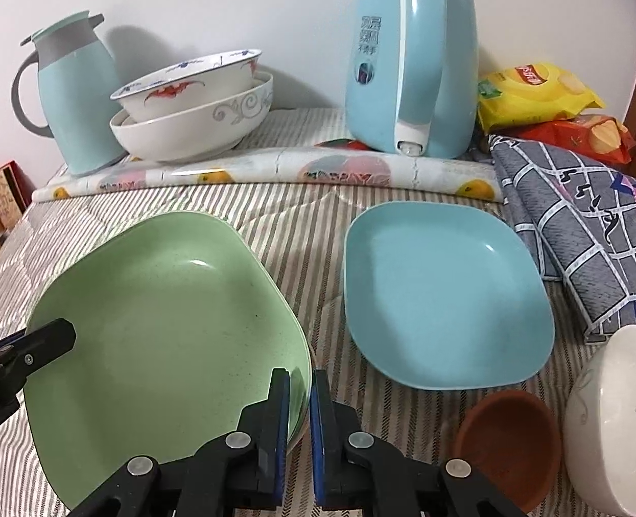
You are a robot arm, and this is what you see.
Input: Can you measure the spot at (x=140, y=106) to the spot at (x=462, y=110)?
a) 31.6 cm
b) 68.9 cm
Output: a) 31.6 cm
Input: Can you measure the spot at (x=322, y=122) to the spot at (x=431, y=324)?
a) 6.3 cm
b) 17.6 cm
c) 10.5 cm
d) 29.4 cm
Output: d) 29.4 cm
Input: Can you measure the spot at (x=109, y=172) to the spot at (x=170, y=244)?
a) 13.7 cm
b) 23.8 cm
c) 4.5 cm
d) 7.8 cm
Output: b) 23.8 cm
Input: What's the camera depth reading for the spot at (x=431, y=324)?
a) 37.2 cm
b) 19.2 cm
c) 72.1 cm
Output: b) 19.2 cm
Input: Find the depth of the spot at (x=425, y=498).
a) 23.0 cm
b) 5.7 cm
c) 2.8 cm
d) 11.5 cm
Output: b) 5.7 cm
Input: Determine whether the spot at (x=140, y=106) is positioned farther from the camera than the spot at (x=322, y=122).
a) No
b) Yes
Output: a) No
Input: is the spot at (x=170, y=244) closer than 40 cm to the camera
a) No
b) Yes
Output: b) Yes
